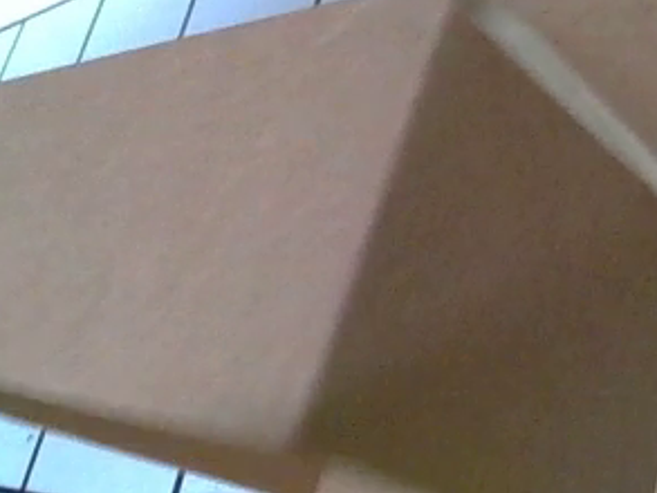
Q1. Please determine whether the surface at <521, 469> is closer to the camera than the surface at <113, 142>.
A1. Yes.

Q2. How far away from the viewer does the surface at <346, 440> sit in cm? Just the number.
A2. 7.7

Q3. From the camera's point of view, which is nearer: the surface at <171, 135> or the surface at <494, 471>?
A3. surface at <494, 471>

Q4. Report the depth value at the surface at <61, 305>. I need it in cm. Just the number.
A4. 11.2

Q5. Estimate the distance that separates the surface at <61, 305> and the surface at <216, 54>. I need it in cm. Just the number.
A5. 3.7

Q6. More than 30 cm between the camera and the surface at <216, 54>?
A6. No.

